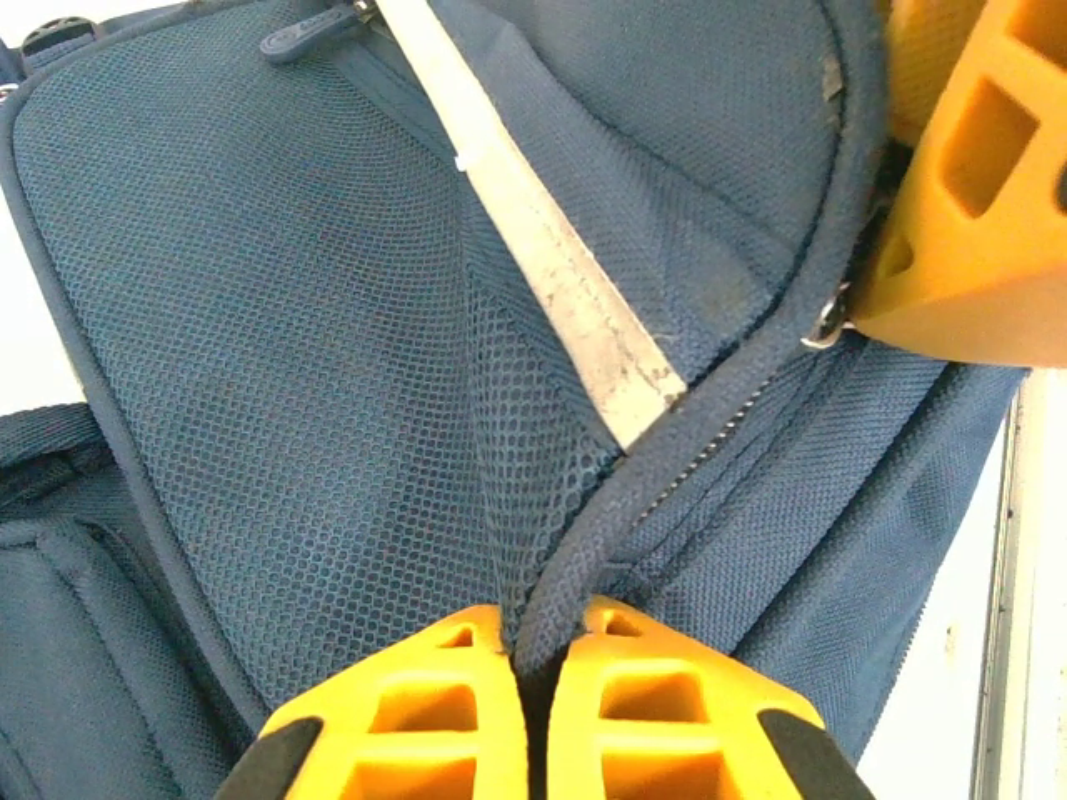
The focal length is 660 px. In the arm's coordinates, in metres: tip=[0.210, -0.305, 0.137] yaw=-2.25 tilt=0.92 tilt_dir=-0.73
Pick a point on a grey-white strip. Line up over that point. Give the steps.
Grey-white strip: pixel (567, 284)
Where the gripper would land: (541, 642)
Error right in the picture ≈ 0.002 m
Error up in the picture ≈ 0.041 m
Picture right, in the arm's axes = (cos(yaw), sin(yaw)) = (cos(-2.25), sin(-2.25)) = (-0.628, -0.778)
Picture up, in the arm's axes = (-sin(yaw), cos(yaw)) = (0.778, -0.628)
Move = error right × picture right + error up × picture up = 0.002 × (-0.628, -0.778) + 0.041 × (0.778, -0.628) = (0.031, -0.027) m
Target = tip + move = (0.210, -0.305) + (0.031, -0.027) = (0.241, -0.332) m
Length of the move = √(0.031² + (-0.027)²) = 0.041 m
Already lined up (within 0.02 m)? 0.041 ≥ 0.02, so no
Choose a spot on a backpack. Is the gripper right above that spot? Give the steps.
Backpack: pixel (284, 334)
Where the gripper would land: (541, 642)
Error right in the picture ≈ -0.056 m
Error up in the picture ≈ 0.068 m
Picture right, in the arm's axes = (cos(yaw), sin(yaw)) = (cos(-2.25), sin(-2.25)) = (-0.628, -0.778)
Picture up, in the arm's axes = (-sin(yaw), cos(yaw)) = (0.778, -0.628)
Move = error right × picture right + error up × picture up = -0.056 × (-0.628, -0.778) + 0.068 × (0.778, -0.628) = (0.088, 0.001) m
Target = tip + move = (0.210, -0.305) + (0.088, 0.001) = (0.298, -0.304) m
Length of the move = √(0.088² + 0.001²) = 0.088 m
Lined up (within 0.02 m)? 0.088 ≥ 0.02, so no
